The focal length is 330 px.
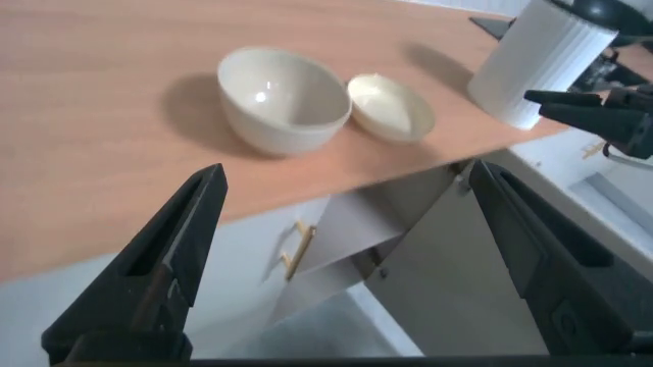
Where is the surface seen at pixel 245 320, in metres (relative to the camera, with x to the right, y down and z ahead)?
(-0.171, 0.282, 0.711)

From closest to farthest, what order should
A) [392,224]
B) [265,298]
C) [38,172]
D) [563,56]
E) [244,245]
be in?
[38,172]
[244,245]
[563,56]
[265,298]
[392,224]

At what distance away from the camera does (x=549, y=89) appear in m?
0.557

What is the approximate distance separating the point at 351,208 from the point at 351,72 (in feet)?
1.219

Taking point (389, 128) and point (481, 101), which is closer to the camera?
point (389, 128)

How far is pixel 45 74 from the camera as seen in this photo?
0.375 m

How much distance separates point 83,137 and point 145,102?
84 millimetres

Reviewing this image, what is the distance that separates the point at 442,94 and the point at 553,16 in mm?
207

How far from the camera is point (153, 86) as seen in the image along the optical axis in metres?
0.417

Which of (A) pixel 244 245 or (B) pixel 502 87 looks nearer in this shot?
(A) pixel 244 245

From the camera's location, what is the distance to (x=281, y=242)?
475mm

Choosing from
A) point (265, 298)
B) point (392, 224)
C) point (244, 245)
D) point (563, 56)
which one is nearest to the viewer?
point (244, 245)

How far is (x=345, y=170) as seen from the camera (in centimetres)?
41.5

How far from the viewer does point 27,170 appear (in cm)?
29.1

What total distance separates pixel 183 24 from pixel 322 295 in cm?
76.1

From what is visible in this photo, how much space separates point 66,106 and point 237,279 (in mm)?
307

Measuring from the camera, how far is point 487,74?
609 mm

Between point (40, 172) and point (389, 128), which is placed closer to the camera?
point (40, 172)

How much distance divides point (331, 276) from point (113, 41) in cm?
79.8

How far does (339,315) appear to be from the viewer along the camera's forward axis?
3.666 feet

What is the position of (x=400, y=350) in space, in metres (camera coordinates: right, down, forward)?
(0.249, 0.534, 1.096)

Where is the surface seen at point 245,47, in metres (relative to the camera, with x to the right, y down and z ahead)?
(-0.133, -0.236, 0.550)

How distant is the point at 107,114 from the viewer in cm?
36.3
